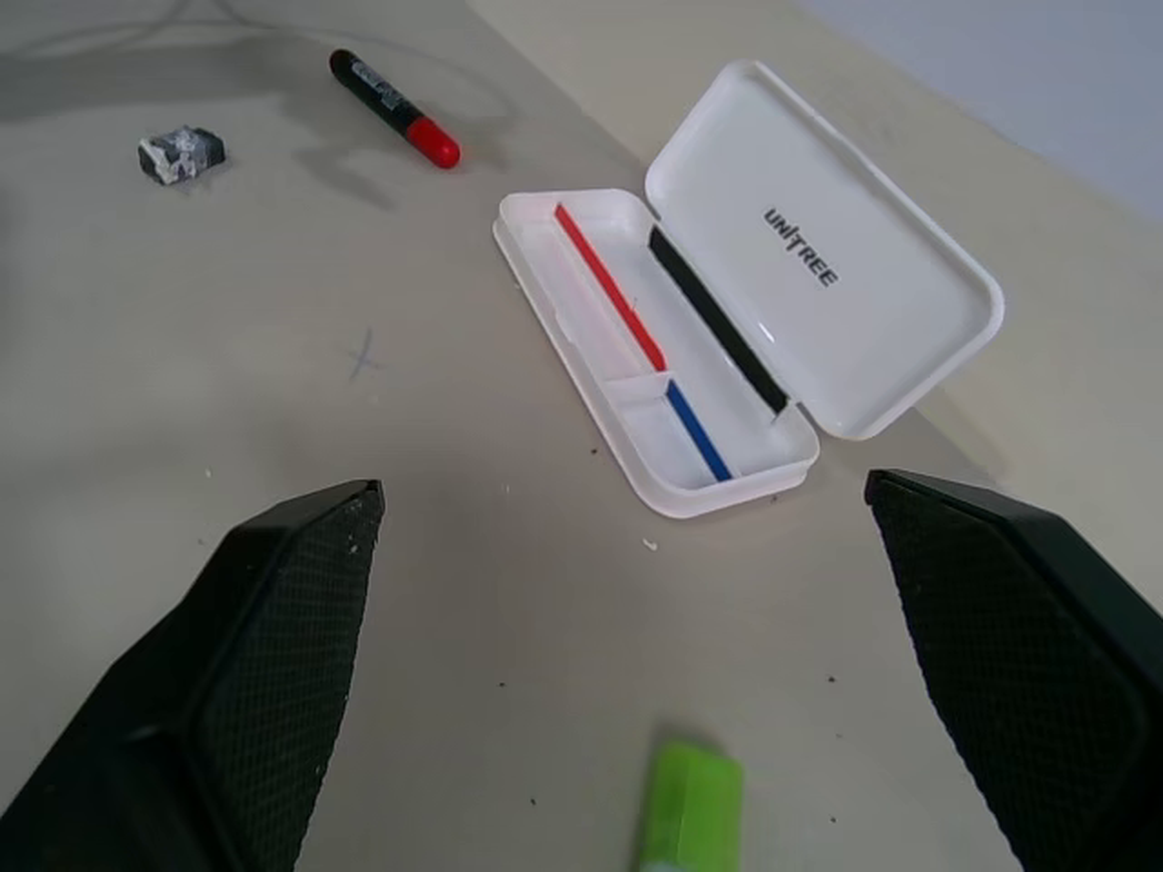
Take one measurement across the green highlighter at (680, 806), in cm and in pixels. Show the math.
Actual span ≈ 2.6 cm
Opposite edges: (647, 805), (739, 810)
Apparent span = √((739 - 647)² + (810 - 805)²) = 92 px
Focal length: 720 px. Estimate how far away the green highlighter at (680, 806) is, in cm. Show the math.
Distance from the camera = focal length · actual span / apparent span = 720 · 2.6 / 92 = 20.3 cm
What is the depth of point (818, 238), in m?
0.311
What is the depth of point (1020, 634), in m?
0.069
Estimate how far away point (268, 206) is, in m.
0.345
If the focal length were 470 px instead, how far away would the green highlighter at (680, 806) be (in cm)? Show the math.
Distance from the camera = focal length · actual span / apparent span = 470 · 2.6 / 92 = 13.3 cm
